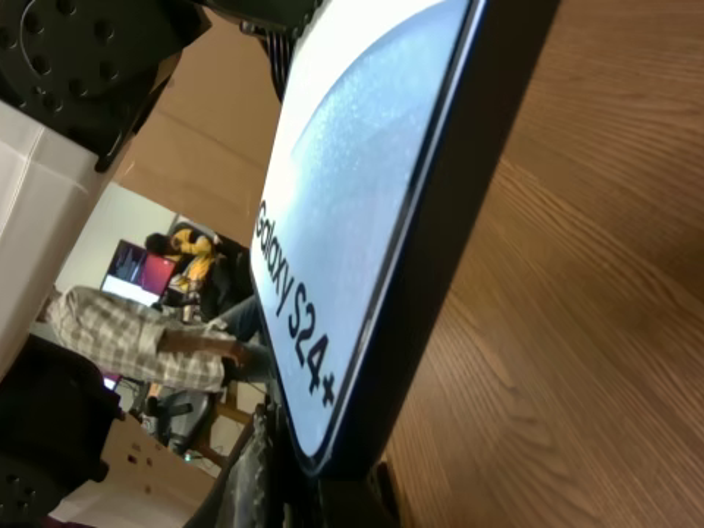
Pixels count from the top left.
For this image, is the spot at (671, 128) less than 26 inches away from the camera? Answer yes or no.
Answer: yes
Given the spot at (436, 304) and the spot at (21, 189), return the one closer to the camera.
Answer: spot at (436, 304)
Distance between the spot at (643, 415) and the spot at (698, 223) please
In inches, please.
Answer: 6.1
